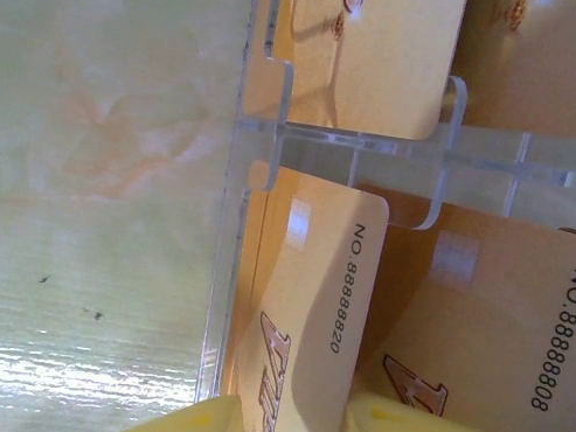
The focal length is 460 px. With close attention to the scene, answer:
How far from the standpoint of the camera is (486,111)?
0.08 meters

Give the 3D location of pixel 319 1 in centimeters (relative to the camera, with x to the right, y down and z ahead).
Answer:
(0.7, -4.5, 9.8)

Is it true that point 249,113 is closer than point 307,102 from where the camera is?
No

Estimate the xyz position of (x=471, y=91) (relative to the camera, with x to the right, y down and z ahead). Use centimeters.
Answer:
(3.3, -2.2, 8.2)

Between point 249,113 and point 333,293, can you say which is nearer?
point 333,293

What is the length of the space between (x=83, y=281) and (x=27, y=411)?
0.04m

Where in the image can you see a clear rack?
[373, 146]

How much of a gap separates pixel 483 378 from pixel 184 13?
0.10 meters

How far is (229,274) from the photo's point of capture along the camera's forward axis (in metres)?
0.13

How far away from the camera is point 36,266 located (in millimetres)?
118

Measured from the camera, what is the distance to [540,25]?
0.07 m

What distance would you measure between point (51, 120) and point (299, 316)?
0.254 ft

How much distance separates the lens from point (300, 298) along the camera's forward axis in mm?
93

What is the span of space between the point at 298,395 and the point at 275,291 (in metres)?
0.02

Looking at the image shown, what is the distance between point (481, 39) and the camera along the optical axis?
8.1cm

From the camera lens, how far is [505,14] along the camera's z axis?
3.08 inches

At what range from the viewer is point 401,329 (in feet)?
0.31

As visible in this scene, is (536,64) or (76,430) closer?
(536,64)
